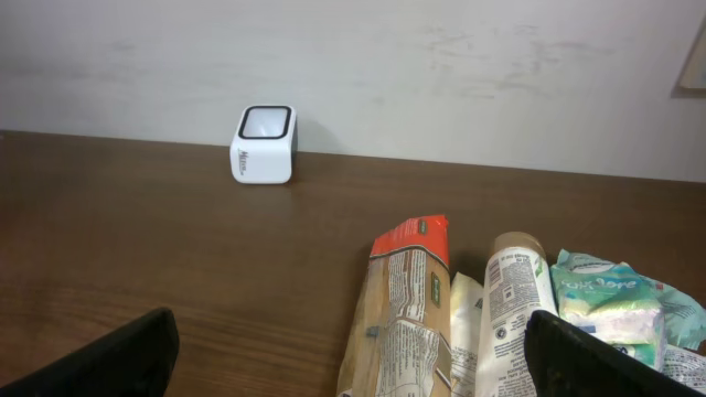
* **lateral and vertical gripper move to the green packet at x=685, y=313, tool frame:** 25.3 cm to the right / 12.0 cm down
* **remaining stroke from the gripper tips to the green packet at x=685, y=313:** 13.8 cm
